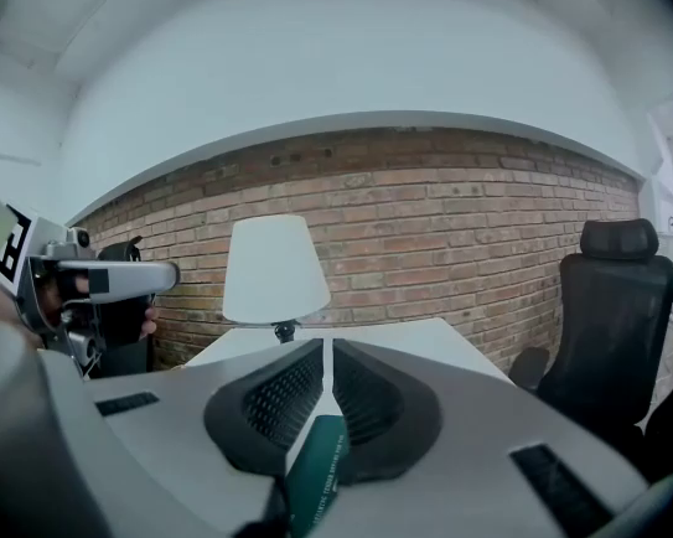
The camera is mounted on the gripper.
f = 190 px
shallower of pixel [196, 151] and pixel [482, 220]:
Pixel [196, 151].
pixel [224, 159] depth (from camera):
59.0 centimeters.
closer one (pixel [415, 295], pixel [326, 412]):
Pixel [326, 412].
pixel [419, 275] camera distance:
62.8 centimeters.
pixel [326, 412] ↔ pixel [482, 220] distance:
76.2 centimeters.
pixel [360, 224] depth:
61.0 centimeters.
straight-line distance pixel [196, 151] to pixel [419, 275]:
89.1 centimeters.
